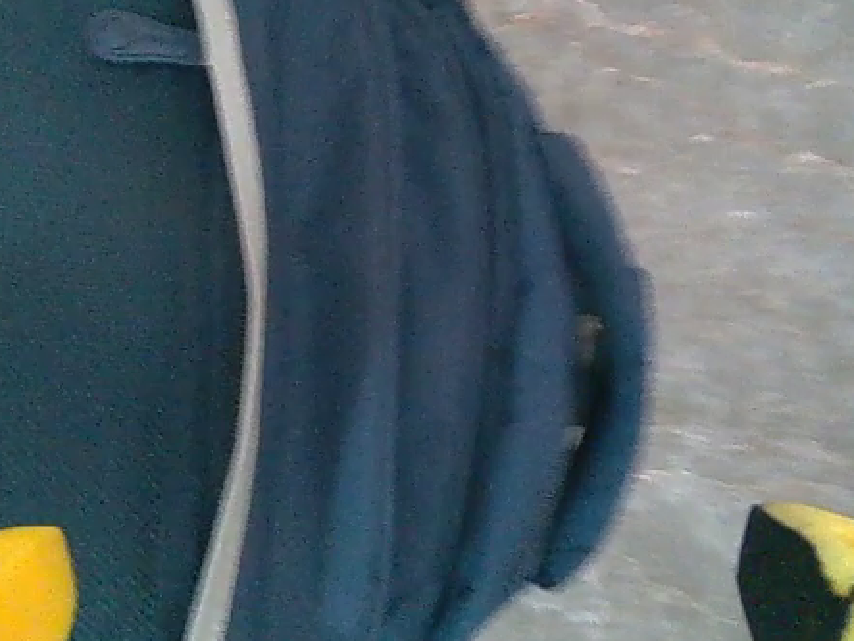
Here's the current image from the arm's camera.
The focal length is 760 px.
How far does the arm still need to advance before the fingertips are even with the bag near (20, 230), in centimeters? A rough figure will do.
9 centimeters
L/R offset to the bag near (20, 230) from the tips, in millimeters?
Left: 90 millimeters
